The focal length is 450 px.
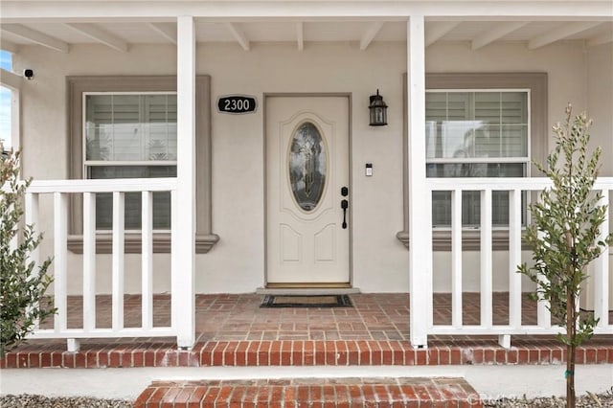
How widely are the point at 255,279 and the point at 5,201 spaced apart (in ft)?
8.16

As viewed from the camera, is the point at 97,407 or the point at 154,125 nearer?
the point at 97,407

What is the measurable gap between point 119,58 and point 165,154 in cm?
107

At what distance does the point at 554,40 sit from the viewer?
13.8 ft

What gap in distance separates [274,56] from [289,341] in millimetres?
2883

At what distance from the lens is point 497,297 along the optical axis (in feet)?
14.4

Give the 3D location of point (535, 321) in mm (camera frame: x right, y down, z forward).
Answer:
(1766, 903, 3480)

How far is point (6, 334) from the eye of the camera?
2.57 m

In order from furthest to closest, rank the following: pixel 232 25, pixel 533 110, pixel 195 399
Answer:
pixel 533 110 > pixel 232 25 > pixel 195 399

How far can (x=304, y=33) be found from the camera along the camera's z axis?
430cm

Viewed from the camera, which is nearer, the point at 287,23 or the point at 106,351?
the point at 106,351

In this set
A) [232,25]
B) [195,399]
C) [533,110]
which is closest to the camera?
[195,399]

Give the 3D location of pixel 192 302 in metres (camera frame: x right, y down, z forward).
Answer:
(-0.75, 0.65, 3.00)

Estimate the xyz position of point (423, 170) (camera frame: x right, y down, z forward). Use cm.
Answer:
(77, -22, 298)

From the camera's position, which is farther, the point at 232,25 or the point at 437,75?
the point at 437,75

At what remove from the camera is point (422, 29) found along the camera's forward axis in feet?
9.85

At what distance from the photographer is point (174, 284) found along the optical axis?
2.96m

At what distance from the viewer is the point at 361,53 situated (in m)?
4.60

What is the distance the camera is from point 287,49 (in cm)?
461

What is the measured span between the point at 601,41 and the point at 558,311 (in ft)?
10.4

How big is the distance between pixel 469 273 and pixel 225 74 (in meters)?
3.24

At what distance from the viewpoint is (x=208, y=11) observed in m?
2.97

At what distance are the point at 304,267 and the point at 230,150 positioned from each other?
1.43m
